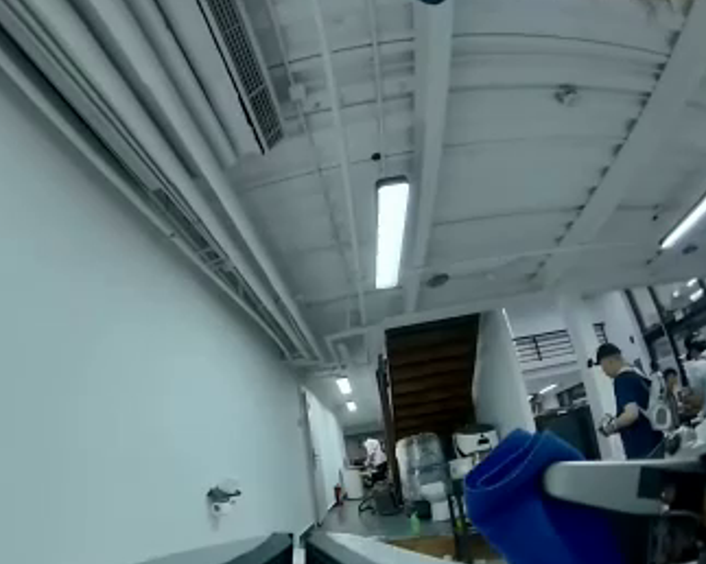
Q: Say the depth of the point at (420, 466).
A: about 3.67 m
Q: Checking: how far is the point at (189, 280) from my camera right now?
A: about 2.05 m
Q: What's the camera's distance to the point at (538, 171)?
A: about 2.42 m
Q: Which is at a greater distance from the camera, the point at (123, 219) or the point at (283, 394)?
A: the point at (283, 394)
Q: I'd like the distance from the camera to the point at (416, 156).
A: about 2.09 m
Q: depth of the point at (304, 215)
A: about 2.43 m
